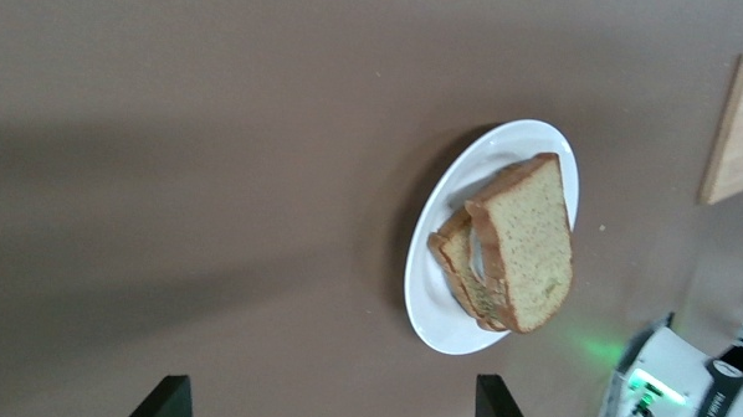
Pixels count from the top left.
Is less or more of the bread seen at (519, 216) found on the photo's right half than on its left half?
more
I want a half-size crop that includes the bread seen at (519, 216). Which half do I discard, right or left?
left
